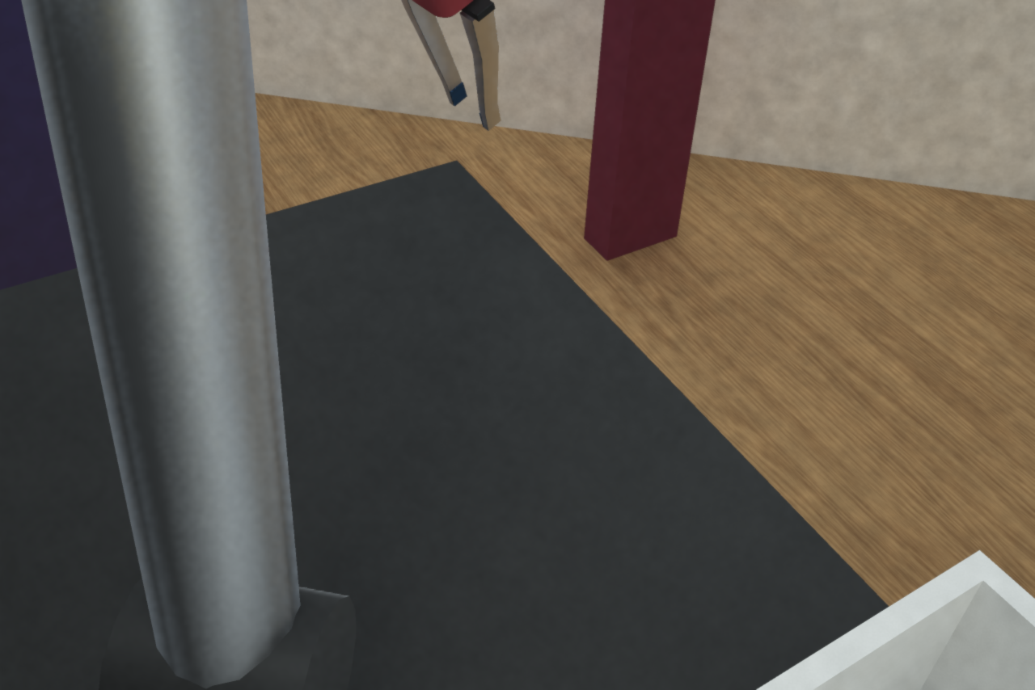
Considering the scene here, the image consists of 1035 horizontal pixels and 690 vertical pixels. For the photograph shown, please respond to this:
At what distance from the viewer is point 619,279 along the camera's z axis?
230.1cm

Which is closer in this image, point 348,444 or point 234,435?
point 234,435

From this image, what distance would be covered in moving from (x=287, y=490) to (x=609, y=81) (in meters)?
1.816

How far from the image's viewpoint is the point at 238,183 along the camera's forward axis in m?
0.311

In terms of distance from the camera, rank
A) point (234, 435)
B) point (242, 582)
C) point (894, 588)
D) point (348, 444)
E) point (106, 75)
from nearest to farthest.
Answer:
point (106, 75)
point (234, 435)
point (242, 582)
point (348, 444)
point (894, 588)

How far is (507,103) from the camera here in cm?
272.3

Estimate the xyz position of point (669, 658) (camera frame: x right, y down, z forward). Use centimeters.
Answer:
(9.7, 20.0, 65.5)

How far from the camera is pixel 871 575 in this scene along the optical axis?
1.729 meters

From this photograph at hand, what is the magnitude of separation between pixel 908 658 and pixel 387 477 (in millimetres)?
409

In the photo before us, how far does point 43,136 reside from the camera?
1.867 meters

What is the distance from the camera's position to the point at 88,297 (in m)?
0.326

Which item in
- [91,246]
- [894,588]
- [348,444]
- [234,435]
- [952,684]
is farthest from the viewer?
[894,588]

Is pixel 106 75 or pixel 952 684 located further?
pixel 952 684

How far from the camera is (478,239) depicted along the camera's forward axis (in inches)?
38.54

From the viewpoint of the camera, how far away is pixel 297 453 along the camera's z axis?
2.540 ft

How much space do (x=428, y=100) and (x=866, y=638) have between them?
2.505m

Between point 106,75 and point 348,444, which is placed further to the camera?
point 348,444

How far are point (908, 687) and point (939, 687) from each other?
1.7cm

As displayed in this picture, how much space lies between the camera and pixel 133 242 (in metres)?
0.303

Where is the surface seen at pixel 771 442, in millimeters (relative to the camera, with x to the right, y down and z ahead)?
(483, 185, 1947)

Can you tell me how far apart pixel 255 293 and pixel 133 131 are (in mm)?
69

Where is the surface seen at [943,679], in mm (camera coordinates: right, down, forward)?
(202, 159, 487)

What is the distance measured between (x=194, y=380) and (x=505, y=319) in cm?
57.0
